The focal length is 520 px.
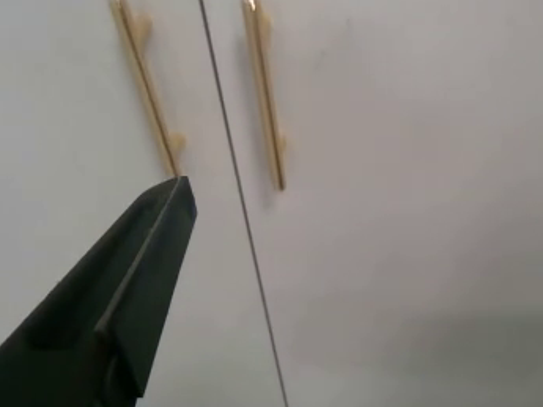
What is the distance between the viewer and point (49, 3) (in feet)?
1.125

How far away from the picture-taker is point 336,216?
442 millimetres

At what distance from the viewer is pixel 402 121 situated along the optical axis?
14.26 inches

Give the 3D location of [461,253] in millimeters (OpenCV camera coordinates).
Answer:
(176, 46, 451)

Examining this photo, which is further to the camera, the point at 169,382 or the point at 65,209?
the point at 169,382

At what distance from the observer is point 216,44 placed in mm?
344

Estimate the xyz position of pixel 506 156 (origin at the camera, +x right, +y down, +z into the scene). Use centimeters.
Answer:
(17.8, -3.6, 36.8)

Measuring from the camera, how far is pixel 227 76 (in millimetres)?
360

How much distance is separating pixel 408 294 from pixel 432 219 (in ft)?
0.367

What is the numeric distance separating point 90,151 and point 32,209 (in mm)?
107

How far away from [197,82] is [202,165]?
0.079 m

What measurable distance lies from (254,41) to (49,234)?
308 millimetres

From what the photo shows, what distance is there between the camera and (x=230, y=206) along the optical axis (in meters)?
0.453

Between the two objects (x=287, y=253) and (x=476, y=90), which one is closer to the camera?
(x=476, y=90)

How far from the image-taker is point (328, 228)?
45.4 centimetres

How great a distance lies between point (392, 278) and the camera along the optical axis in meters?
0.490

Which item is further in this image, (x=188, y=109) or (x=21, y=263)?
(x=21, y=263)

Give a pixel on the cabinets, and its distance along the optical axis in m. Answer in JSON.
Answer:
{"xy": [477, 82], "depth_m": 0.330}
